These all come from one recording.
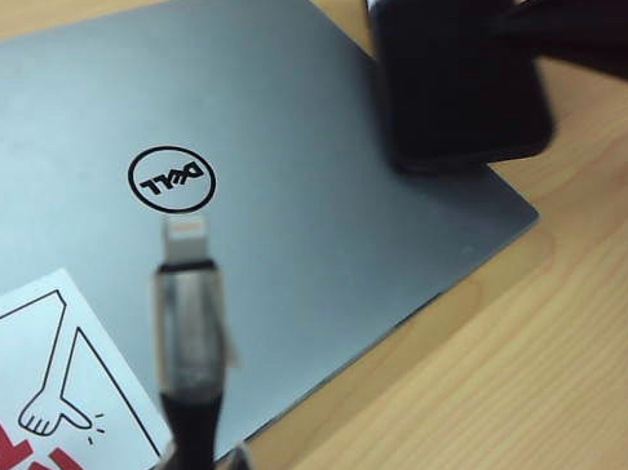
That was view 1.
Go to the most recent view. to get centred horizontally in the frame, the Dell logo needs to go right.
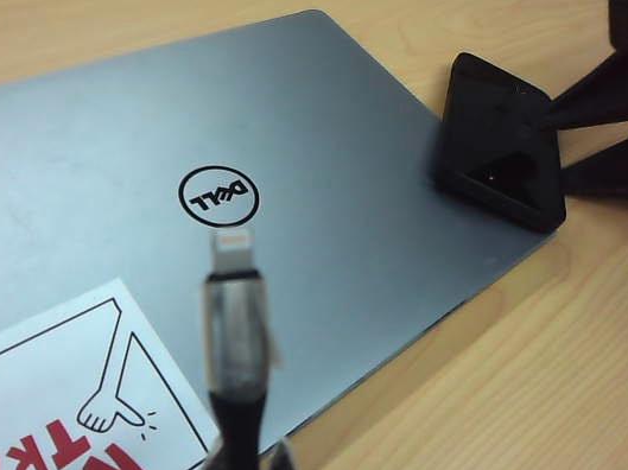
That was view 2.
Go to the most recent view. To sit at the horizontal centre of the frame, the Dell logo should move right.
